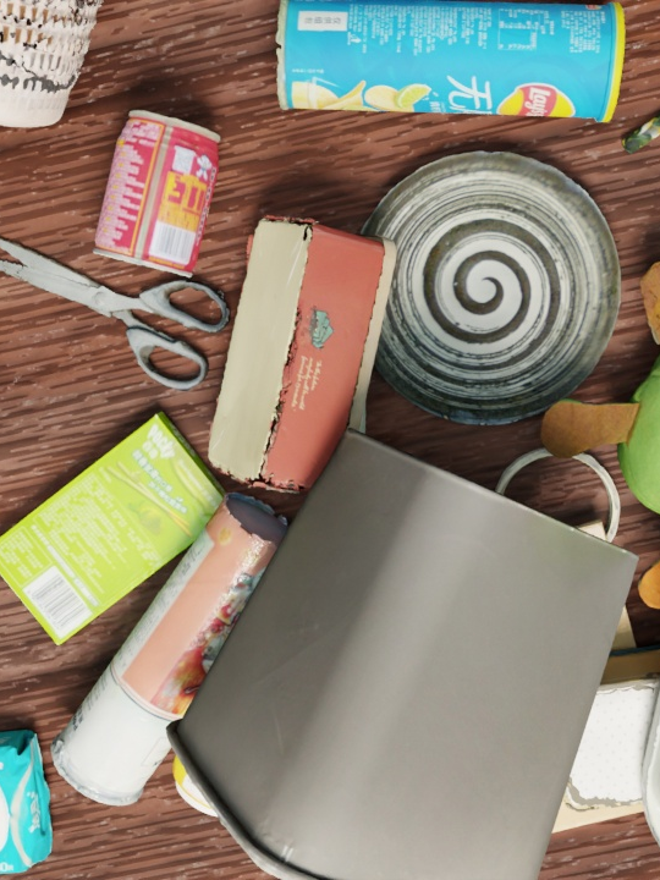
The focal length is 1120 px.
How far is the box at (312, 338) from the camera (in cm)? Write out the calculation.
Edges: (332, 227), (276, 490)
True size across the view ~ 17.1 cm
Apparent size = sqrt((332 - 276)**2 + (490 - 227)**2) = 269 px
Depth = focal length * true size / apparent size = 1120 * 17.1 / 269 = 71.2 cm
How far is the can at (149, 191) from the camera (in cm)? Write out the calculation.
Edges: (176, 119), (141, 265)
True size across the view ~ 9.8 cm
Apparent size = sqrt((176 - 141)**2 + (265 - 119)**2) = 150 px
Depth = focal length * true size / apparent size = 1120 * 9.8 / 150 = 73.2 cm
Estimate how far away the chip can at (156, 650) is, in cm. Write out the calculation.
Edges: (275, 514), (79, 793)
True size across the view ~ 22.6 cm
Apparent size = sqrt((275 - 79)**2 + (793 - 514)**2) = 341 px
Depth = focal length * true size / apparent size = 1120 * 22.6 / 341 = 74.2 cm
